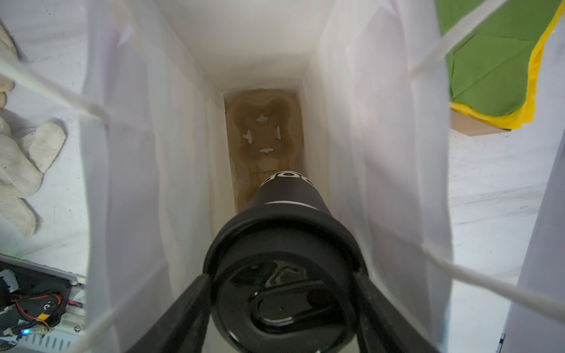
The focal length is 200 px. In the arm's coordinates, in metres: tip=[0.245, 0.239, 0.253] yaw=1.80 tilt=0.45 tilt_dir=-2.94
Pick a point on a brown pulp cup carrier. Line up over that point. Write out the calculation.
Brown pulp cup carrier: pixel (264, 134)
Going straight down, the gripper lands at: (276, 284)
Gap right in the picture ≈ -0.017 m
Gap up in the picture ≈ 0.102 m
Picture right, in the arm's axes = (cos(yaw), sin(yaw)) = (cos(1.80), sin(1.80)) = (-0.227, 0.974)
Picture up, in the arm's axes = (-sin(yaw), cos(yaw)) = (-0.974, -0.227)
Move = gap right × picture right + gap up × picture up = -0.017 × (-0.227, 0.974) + 0.102 × (-0.974, -0.227) = (-0.095, -0.040) m
New position = tip + move = (0.245, 0.239) + (-0.095, -0.040) = (0.150, 0.199) m
Length of the move = √((-0.095)² + (-0.040)²) = 0.103 m
Lined up to begin with (within 0.02 m)? 0.103 ≥ 0.02, so no
